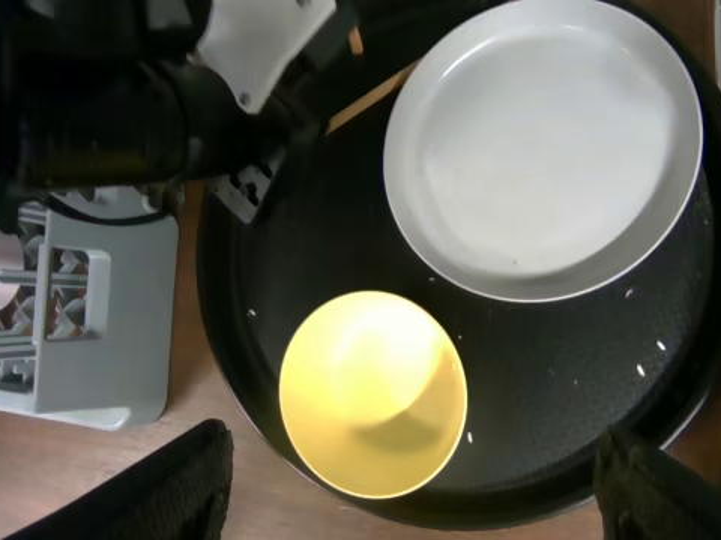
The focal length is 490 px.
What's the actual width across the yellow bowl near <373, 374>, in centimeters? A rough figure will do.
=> approximately 12 centimeters
